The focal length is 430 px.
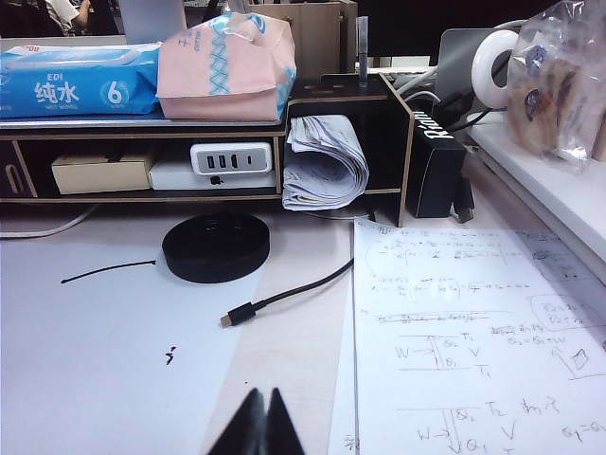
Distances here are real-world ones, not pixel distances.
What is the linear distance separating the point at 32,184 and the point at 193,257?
18.5cm

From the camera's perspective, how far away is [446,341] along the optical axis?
314 mm

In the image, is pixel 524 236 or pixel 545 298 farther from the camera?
pixel 524 236

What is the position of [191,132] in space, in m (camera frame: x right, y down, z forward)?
(-0.108, -0.087, 0.399)

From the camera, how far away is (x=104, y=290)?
0.37 m

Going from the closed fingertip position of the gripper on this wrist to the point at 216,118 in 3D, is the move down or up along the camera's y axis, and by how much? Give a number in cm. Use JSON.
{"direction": "up", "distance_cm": 13.5}

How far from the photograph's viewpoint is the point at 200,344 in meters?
0.32

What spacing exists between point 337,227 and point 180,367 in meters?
0.22

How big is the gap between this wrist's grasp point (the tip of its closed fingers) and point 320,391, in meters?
0.20

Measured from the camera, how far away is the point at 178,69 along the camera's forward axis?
1.251 feet

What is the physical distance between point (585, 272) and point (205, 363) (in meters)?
0.33

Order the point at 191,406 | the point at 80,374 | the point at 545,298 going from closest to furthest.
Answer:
the point at 191,406
the point at 80,374
the point at 545,298

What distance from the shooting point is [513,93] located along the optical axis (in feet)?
1.61

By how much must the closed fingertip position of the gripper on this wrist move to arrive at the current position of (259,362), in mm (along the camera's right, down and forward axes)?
(-25, 58, 204)

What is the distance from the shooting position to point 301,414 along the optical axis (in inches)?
10.39

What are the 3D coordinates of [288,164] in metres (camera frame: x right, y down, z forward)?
(-0.020, -0.060, 0.422)

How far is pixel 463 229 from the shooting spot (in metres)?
0.45

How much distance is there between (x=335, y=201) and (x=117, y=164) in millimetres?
218

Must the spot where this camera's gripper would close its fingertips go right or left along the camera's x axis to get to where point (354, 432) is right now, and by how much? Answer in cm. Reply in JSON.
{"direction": "right", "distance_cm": 3.6}

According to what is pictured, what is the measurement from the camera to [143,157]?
17.08 inches

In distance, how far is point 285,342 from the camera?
31.5cm

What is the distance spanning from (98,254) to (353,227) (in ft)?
0.84

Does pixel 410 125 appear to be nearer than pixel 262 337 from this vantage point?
No

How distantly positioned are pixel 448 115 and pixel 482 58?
0.475 feet

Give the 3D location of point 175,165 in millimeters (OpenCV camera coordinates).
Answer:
(-137, -62, 444)

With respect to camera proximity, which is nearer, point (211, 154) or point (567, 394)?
point (567, 394)

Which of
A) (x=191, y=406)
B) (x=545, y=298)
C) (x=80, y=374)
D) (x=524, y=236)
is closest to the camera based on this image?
(x=191, y=406)
